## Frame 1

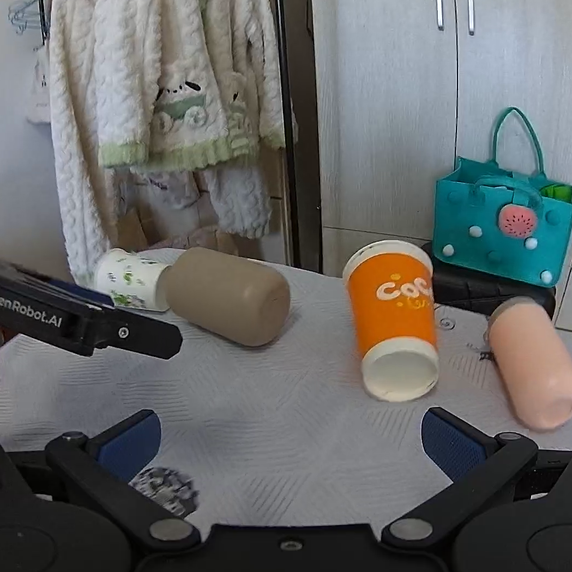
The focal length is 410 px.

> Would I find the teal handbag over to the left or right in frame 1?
Right.
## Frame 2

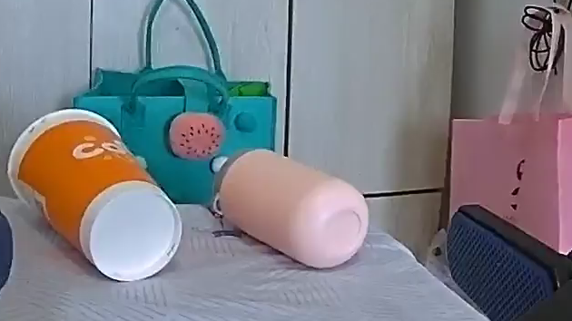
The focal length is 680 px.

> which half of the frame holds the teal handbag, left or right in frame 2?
Left.
